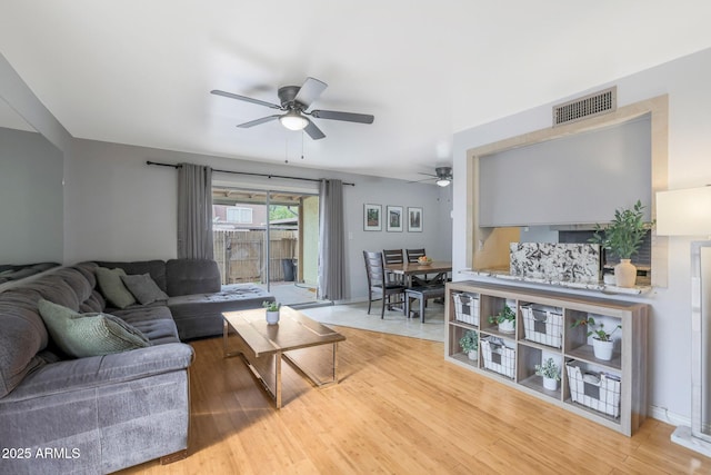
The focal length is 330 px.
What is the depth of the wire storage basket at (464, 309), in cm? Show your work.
Opposite edges: (465, 292), (465, 323)
Actual size ≈ 29.5 cm
Size in the image = 323 − 292 = 31 px
Depth = focal length × actual size / size in the image = 330 × 29.5 / 31 = 314.0 cm
